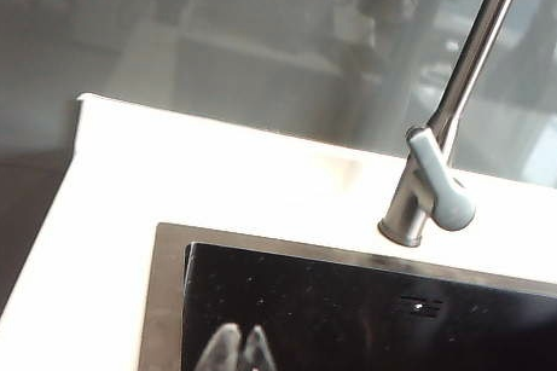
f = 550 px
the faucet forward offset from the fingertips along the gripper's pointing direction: 13 in.
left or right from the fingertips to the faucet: Right.
